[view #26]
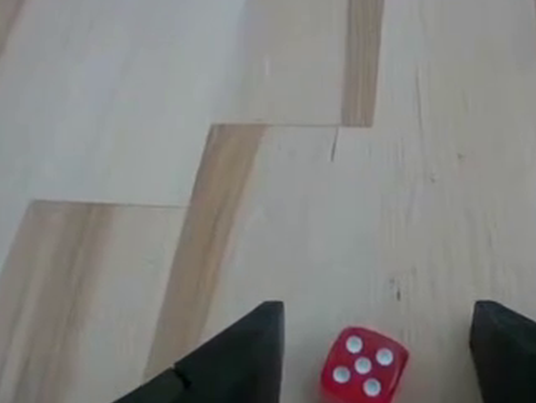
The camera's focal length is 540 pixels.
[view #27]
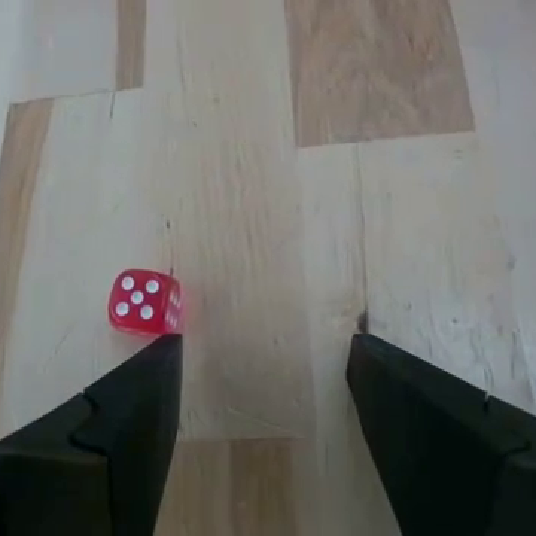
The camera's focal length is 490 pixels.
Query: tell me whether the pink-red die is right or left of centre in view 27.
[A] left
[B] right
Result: [A]
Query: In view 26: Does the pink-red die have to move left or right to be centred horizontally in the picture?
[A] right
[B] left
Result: [B]
